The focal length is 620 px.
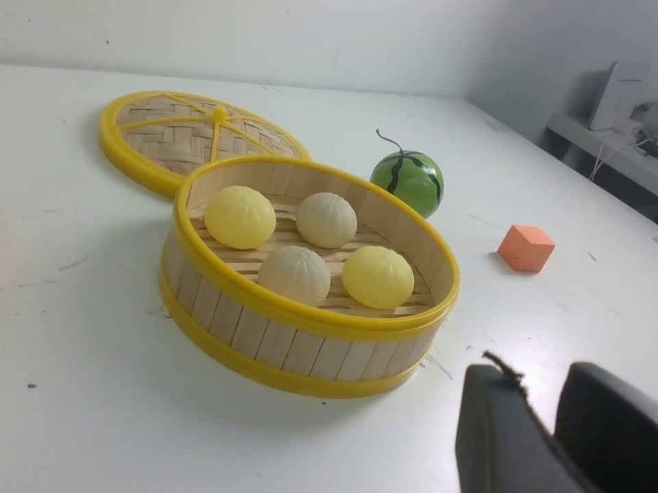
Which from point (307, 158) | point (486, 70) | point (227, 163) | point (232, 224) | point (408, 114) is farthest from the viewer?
point (486, 70)

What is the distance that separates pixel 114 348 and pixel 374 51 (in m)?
0.714

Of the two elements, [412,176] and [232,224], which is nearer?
[232,224]

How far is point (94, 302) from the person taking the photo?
16.09 inches

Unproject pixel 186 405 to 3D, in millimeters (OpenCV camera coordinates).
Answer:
(-85, 95, 364)

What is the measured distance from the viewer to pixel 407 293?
1.497 ft

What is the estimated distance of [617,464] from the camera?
97mm

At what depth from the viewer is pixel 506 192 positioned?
2.751 feet

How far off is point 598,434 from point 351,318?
0.911 feet

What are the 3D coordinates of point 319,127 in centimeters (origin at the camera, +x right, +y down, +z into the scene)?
(-1.3, -15.6, 81.1)

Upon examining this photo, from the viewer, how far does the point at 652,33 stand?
1.329 m

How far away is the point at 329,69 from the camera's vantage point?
935mm

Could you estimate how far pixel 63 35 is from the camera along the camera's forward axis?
0.688 meters

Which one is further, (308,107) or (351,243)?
(308,107)

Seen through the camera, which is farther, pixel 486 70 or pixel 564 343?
pixel 486 70

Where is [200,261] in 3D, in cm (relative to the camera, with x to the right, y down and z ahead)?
(-8.2, 1.0, 38.9)

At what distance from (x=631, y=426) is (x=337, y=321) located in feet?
0.921

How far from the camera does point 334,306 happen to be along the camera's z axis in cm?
43.6

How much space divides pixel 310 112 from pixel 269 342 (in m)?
0.525

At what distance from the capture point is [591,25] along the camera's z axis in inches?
47.61

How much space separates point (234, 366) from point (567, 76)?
110.7cm

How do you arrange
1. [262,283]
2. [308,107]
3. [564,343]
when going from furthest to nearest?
[308,107] > [564,343] > [262,283]

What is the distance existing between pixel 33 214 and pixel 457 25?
2.563ft
